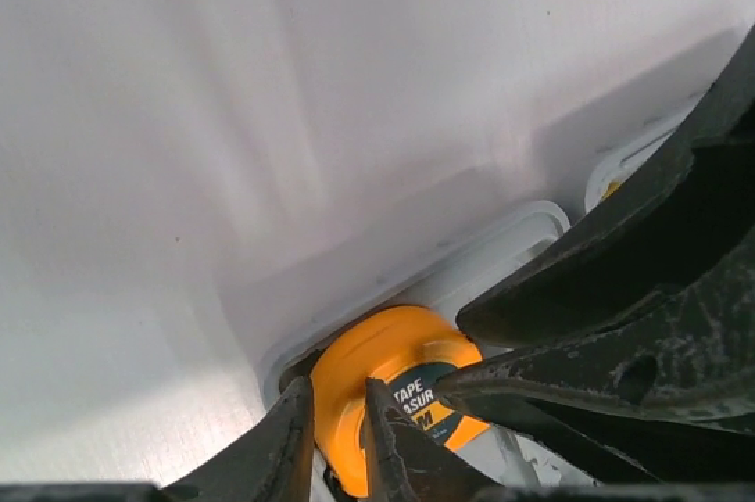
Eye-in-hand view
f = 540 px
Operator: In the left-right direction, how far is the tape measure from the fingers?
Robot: 0.02 metres to the right
